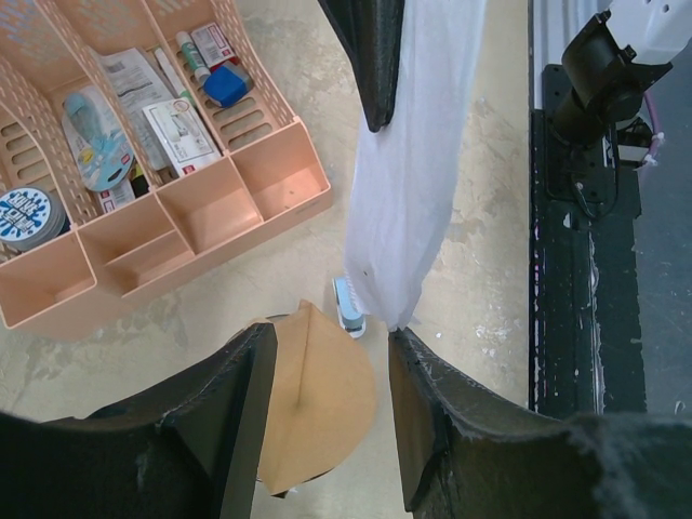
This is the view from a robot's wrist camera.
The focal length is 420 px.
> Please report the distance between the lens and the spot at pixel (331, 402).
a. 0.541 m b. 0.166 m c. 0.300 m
c
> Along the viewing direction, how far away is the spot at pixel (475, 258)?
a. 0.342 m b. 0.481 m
b
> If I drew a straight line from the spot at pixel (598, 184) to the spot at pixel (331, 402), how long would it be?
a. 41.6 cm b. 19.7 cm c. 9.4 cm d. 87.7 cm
a
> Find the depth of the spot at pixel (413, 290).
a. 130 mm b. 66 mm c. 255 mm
a
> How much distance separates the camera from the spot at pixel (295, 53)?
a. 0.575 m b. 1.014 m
a
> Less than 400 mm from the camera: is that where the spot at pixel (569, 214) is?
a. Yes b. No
b
